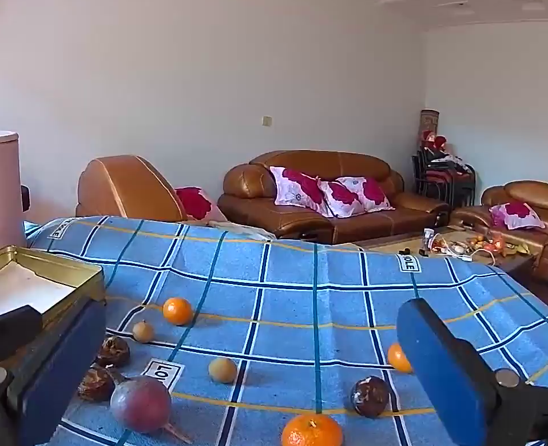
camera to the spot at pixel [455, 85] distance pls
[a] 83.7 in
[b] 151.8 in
[b] 151.8 in
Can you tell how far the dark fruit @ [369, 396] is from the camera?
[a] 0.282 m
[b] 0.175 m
[a] 0.282 m
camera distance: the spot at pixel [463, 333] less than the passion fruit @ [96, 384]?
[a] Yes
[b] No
[b] No
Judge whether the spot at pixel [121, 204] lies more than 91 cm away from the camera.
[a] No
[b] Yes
[b] Yes
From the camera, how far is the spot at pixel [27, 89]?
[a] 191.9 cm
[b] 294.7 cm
[a] 191.9 cm
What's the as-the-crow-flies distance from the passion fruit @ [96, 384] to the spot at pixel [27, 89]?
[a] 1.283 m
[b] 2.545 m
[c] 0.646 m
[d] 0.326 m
[b] 2.545 m
